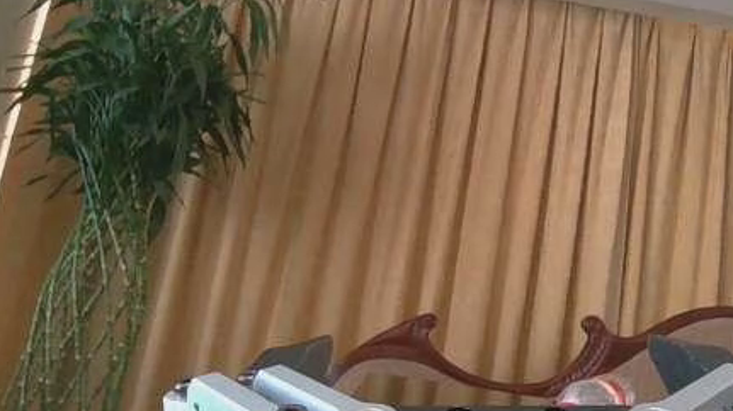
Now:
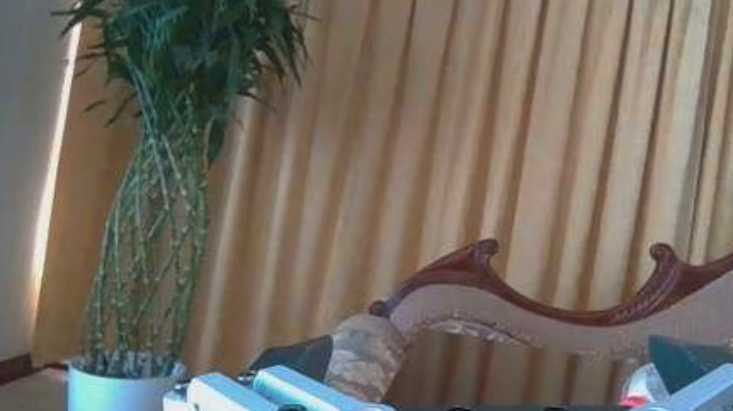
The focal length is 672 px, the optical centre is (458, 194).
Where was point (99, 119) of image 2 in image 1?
[37, 195]
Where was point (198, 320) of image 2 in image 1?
[125, 405]
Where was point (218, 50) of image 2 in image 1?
[166, 128]
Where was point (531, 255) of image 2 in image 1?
[468, 333]
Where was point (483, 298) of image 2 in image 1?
[422, 371]
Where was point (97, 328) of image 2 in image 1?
[20, 409]
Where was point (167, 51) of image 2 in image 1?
[115, 128]
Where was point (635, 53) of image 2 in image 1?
[562, 141]
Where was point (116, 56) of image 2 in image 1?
[61, 133]
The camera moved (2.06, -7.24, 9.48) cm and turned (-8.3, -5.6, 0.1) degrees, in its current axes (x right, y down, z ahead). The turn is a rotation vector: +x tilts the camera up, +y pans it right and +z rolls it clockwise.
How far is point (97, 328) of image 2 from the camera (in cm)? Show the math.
Same point in image 1: (20, 409)
Lens distortion: small
Corrected for the turn = (20, 409) rotated by (8.3, 5.6, -0.1) degrees = (121, 298)
Disparity in y = 298 - 328 = -30 px
Pixels from centre = 298 - 194 = 104 px
Depth = (focal length * move down - pixels from centre * move ahead) / disparity = (672 * (-7.24) - 104 * 9.48) / (-30) = (-4865.28 - 985.92) / (-30) = -5851.2 / (-30) = 195.0 cm
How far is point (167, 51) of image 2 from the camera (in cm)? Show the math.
Same point in image 1: (115, 128)
Lens distortion: small
Corrected for the turn = (115, 128) rotated by (8.3, 5.6, -0.1) degrees = (187, 33)
Disparity in x = 187 - 167 = 20 px
Pixels from centre = 187 - 458 = -271 px
Depth = (focal length * move right - pixels from centre * move ahead) / disparity = (672 * 2.06 - (-271) * 9.48) / 20 = (1384.32 - (-2569.08)) / 20 = 3953.4 / 20 = 197.7 cm
